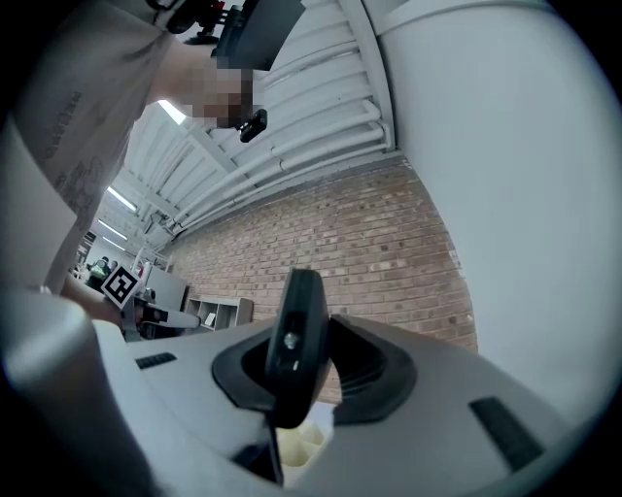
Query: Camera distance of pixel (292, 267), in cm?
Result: 108.7
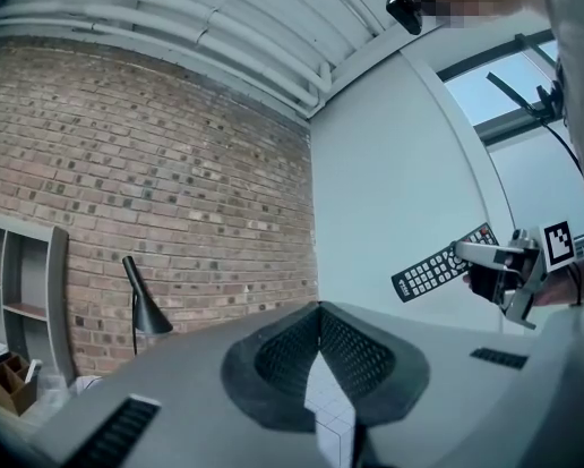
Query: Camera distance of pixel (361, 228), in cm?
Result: 98.1
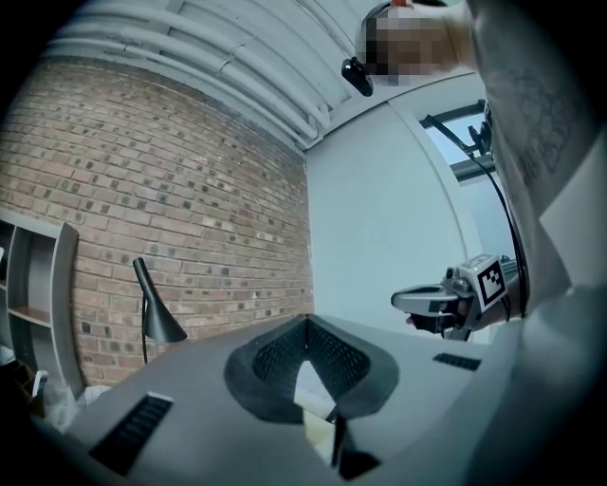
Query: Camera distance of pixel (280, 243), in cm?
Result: 99.0
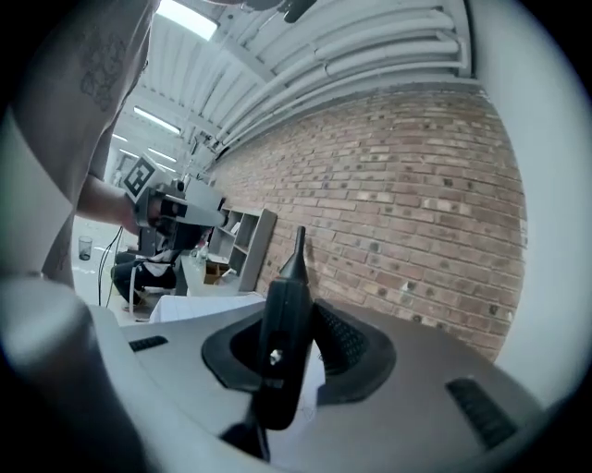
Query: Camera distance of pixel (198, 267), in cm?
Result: 94.3
